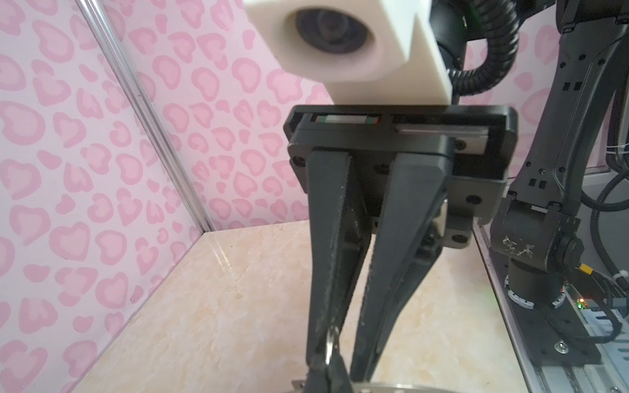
Tell me the distance from the viewpoint to the spot at (567, 172). Measure in cm.

30.9 cm

Tell me the distance from the viewpoint to the spot at (201, 110). Measure in cm.

75.4 cm

Tell me the distance from the viewpoint to the spot at (385, 301). Measure in cm.

10.3 cm

Tell me the distance from the viewpoint to the spot at (330, 358). Measure in cm.

8.8 cm

Tell me the distance from the viewpoint to the spot at (621, 66). Measure in cm.

28.9 cm

Tell me the distance from the viewpoint to the spot at (431, 380). Measure in cm.

35.9 cm

I'd like the distance from the camera to the spot at (84, 333). Measure in cm.

58.5 cm

